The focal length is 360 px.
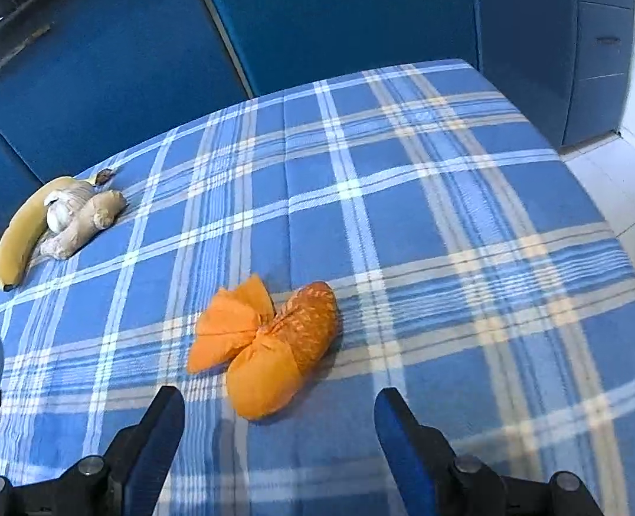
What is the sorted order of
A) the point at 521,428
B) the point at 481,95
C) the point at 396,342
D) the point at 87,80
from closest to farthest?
the point at 521,428, the point at 396,342, the point at 481,95, the point at 87,80

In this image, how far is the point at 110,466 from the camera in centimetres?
6.5

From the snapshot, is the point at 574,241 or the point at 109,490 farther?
the point at 574,241

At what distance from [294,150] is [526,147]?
0.161 m

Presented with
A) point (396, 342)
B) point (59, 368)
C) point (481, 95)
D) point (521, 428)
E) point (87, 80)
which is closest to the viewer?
point (521, 428)

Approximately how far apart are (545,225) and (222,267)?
179 millimetres

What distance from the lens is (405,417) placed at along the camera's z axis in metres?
0.094

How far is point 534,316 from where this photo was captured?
0.138 metres

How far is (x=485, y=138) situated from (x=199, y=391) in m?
0.231

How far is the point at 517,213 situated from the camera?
173mm

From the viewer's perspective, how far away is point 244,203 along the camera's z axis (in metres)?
0.228

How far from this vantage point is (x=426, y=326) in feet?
0.487

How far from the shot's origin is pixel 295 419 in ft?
0.446

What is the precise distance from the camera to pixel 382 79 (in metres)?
0.299

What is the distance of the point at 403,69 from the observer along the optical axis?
30.7 cm

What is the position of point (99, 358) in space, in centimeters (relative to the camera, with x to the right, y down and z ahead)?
(-12.8, 5.7, 18.0)

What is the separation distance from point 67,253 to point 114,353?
12.8 cm

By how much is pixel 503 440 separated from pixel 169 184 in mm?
277

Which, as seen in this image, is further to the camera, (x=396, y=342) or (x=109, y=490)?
(x=396, y=342)

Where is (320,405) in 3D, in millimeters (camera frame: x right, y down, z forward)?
(2, 59, 137)

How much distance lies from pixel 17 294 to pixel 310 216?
282mm

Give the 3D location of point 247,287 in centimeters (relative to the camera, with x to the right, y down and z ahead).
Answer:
(-3.4, 1.4, 17.3)
